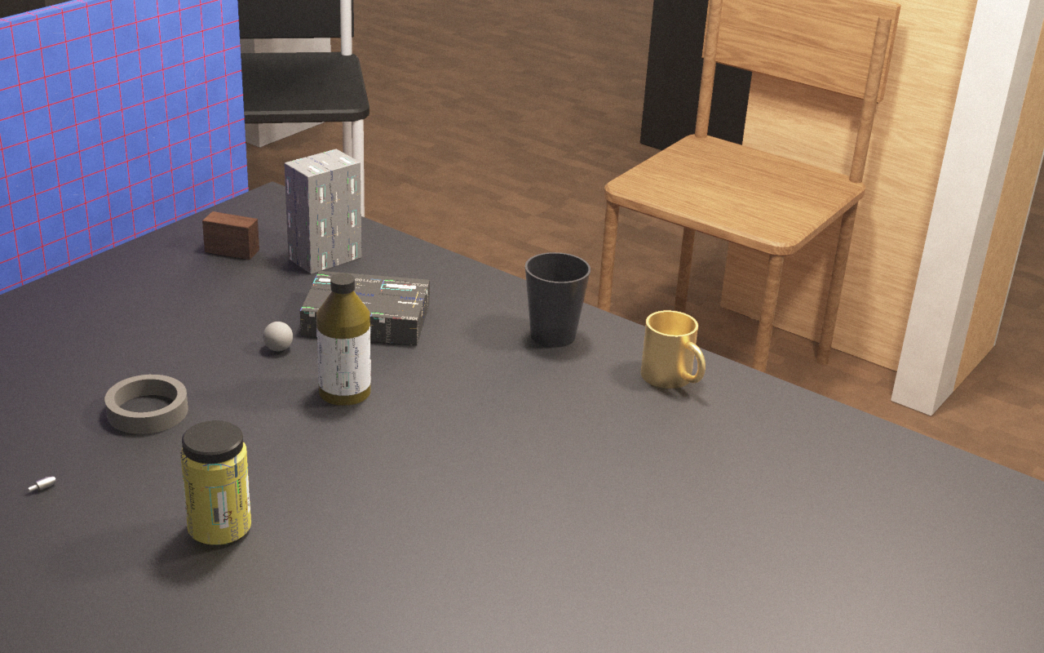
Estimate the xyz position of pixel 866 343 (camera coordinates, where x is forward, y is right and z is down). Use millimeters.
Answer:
(3173, 801, 39)

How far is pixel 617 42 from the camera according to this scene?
5.152 meters

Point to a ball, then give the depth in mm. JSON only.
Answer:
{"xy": [277, 336], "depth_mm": 1818}

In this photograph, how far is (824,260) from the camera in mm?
3158

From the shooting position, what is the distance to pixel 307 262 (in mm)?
2035

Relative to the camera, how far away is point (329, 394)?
5.686ft

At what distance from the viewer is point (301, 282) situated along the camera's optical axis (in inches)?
79.33

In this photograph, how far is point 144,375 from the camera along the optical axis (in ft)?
5.680

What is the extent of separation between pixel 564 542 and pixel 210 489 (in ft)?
1.281

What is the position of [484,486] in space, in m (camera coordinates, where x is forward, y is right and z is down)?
(1.601, -0.045, 0.188)

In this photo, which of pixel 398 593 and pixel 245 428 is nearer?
pixel 398 593

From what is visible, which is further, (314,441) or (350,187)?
(350,187)

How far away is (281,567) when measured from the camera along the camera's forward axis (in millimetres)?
1460

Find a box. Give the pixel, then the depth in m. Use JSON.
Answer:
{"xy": [323, 210], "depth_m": 2.002}

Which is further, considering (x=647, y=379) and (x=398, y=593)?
(x=647, y=379)

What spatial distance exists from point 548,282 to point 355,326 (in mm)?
284

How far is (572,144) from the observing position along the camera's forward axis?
13.985 feet

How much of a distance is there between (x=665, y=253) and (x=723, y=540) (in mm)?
2148

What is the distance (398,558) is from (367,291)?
1.750 ft
